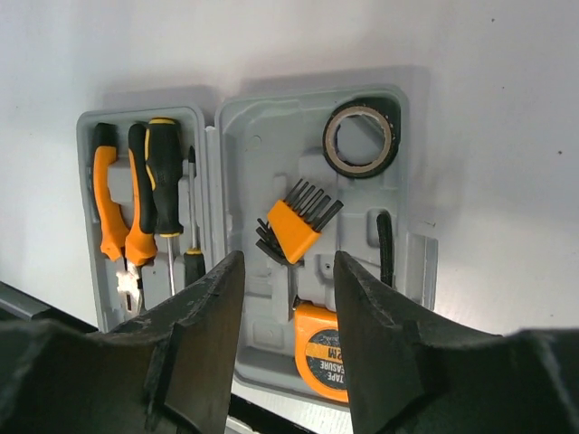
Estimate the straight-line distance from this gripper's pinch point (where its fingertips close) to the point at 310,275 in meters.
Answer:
0.087

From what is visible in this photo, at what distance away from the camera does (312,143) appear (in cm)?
22.3

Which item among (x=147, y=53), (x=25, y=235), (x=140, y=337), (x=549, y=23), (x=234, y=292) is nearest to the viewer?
(x=140, y=337)

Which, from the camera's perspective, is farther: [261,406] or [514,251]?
[261,406]

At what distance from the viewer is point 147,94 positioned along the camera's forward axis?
273mm

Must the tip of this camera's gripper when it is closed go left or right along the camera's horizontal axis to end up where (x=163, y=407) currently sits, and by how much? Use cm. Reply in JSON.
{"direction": "left", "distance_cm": 2.0}

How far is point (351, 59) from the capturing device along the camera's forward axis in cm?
21.4

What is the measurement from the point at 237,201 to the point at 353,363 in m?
0.157

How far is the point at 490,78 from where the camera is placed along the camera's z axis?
190 millimetres

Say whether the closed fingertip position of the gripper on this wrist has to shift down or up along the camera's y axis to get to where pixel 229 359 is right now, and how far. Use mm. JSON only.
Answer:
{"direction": "down", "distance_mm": 27}

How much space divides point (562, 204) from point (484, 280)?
58 mm

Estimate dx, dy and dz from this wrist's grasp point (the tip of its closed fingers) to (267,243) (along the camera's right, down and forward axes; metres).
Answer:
(-0.015, 0.001, 0.083)

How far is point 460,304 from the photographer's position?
8.43 inches

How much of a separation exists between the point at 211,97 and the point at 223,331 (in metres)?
0.200

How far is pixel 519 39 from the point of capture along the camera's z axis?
7.18 inches

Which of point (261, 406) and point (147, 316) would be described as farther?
point (261, 406)

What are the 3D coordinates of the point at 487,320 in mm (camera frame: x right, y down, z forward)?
(117, 62, 210)

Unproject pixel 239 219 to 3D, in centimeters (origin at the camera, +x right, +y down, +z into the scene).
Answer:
(-3.6, 0.2, 24.0)

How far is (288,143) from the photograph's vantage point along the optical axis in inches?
8.96

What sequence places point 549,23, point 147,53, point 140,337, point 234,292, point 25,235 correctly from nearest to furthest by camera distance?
point 140,337, point 234,292, point 549,23, point 147,53, point 25,235

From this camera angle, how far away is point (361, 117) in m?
0.206

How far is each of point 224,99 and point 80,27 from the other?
0.151m

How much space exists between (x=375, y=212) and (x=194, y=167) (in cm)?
12.8

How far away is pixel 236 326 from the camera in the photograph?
0.393ft

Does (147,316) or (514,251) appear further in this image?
(514,251)

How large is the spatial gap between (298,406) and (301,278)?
11.0 centimetres

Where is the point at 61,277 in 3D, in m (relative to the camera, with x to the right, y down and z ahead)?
(-0.228, 0.060, 0.344)
